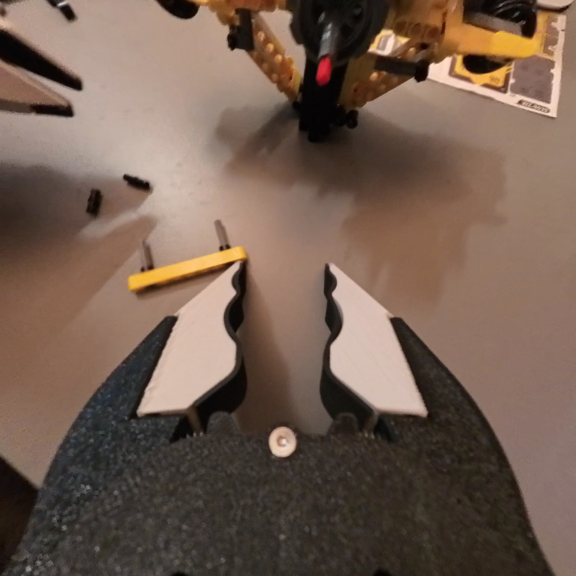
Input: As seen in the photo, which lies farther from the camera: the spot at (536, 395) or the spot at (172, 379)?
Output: spot at (536, 395)
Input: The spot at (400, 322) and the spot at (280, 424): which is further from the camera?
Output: spot at (280, 424)
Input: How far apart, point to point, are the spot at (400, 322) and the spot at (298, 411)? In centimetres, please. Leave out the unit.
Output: 8.3
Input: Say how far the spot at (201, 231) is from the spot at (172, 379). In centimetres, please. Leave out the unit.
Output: 11.3
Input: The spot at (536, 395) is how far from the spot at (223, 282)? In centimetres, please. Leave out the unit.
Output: 19.5
